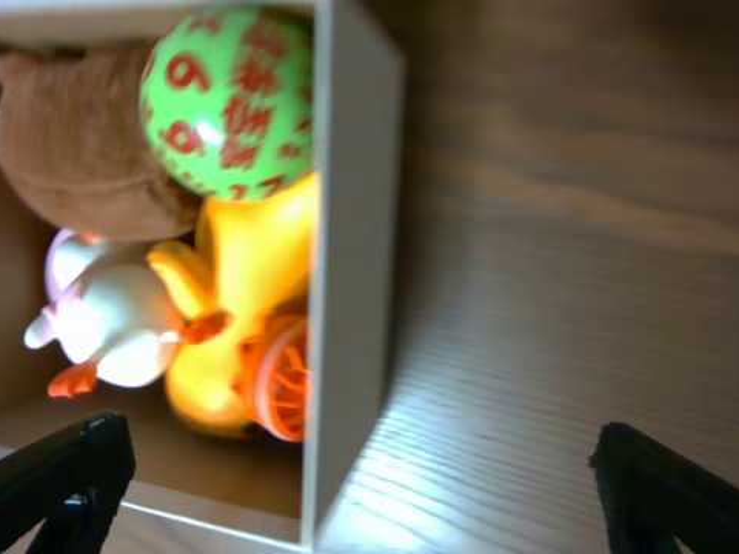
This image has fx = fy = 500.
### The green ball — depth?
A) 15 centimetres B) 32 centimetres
A) 15 centimetres

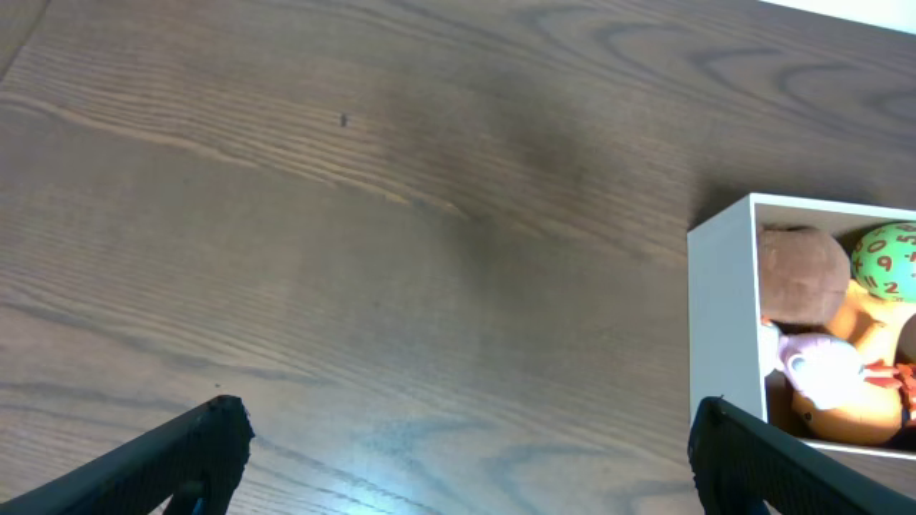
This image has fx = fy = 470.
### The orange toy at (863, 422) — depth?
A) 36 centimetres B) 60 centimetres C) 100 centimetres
A) 36 centimetres

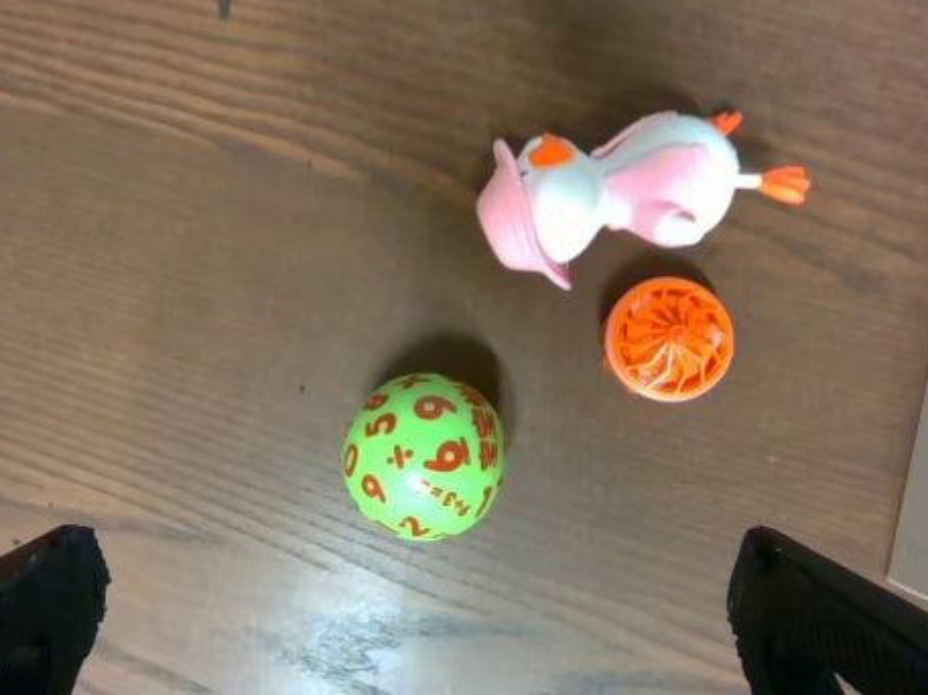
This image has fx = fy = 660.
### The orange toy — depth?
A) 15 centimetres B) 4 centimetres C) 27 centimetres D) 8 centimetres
C) 27 centimetres

